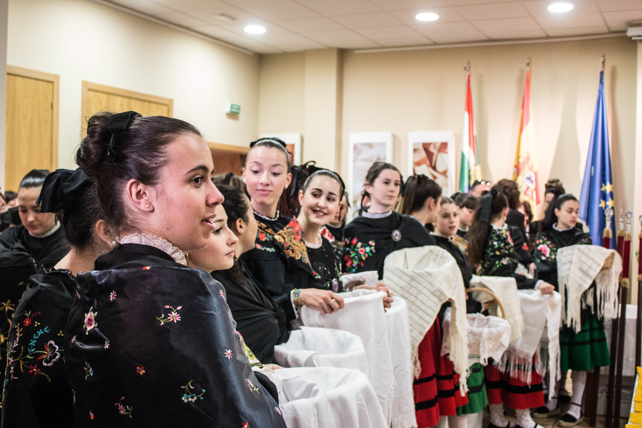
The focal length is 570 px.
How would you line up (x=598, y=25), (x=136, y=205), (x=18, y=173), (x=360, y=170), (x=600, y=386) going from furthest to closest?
1. (x=360, y=170)
2. (x=598, y=25)
3. (x=18, y=173)
4. (x=600, y=386)
5. (x=136, y=205)

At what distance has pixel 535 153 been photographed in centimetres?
645

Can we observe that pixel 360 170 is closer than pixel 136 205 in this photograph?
No

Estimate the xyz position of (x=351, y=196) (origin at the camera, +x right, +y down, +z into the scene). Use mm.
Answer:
(382, -222, 7258)

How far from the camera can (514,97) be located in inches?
260

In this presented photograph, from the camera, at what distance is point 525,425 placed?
353 cm

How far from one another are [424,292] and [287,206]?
0.96 metres

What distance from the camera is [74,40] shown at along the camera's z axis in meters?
5.14

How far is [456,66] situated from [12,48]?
4.67m

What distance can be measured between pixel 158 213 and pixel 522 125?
20.0 feet

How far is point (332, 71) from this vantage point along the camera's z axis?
23.6 feet

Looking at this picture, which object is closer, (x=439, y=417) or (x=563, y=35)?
(x=439, y=417)

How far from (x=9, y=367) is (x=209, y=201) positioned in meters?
0.59

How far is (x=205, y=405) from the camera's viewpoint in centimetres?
85

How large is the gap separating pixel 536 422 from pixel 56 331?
353 cm

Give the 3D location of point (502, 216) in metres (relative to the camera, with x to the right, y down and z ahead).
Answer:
(1.19, 0.01, 3.76)

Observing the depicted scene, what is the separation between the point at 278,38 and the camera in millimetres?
6812

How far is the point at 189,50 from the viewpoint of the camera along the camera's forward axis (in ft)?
21.3

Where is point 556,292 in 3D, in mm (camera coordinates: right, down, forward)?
(1510, 503, 3672)

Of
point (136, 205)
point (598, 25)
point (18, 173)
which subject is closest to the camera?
point (136, 205)

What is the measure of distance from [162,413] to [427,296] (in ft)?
6.66

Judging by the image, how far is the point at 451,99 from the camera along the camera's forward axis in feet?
22.5

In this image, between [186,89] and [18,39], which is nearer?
[18,39]
